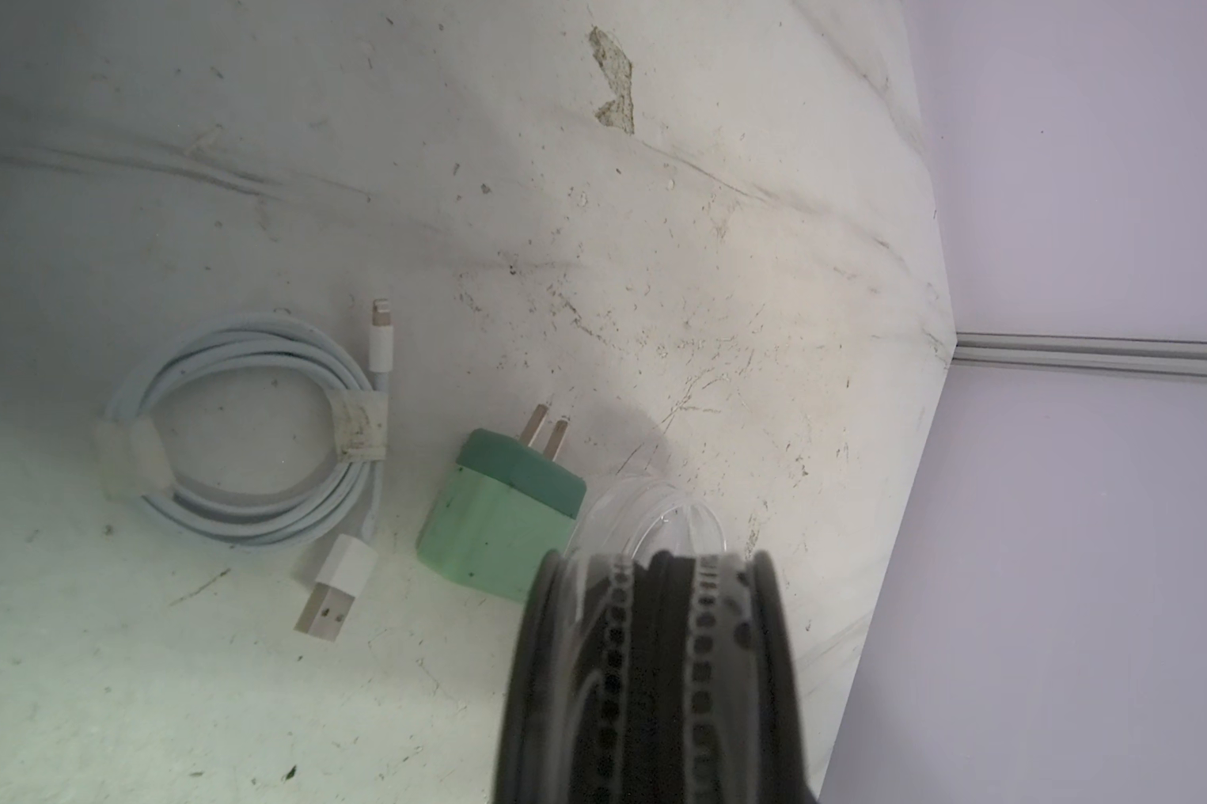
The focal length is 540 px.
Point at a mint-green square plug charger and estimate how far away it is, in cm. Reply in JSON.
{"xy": [510, 498], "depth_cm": 17.0}
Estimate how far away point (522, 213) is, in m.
0.19
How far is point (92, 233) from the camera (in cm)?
11.1
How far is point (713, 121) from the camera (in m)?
0.26
